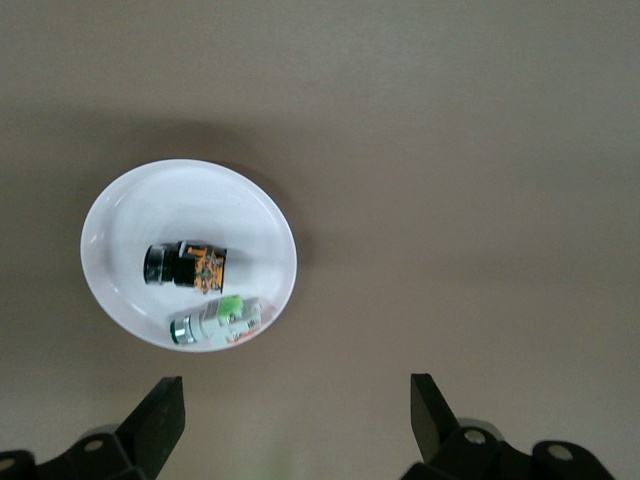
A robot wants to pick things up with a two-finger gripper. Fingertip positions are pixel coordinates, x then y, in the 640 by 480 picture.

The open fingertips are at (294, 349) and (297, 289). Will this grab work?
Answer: No

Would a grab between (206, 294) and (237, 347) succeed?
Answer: Yes

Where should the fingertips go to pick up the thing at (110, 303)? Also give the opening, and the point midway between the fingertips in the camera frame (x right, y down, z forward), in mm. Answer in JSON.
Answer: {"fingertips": [[192, 294], [280, 326]], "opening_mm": 89, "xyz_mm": [-80, 66, 367]}

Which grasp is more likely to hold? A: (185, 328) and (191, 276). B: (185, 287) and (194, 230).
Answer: B

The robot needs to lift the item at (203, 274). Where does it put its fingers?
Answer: [[141, 251], [236, 268]]

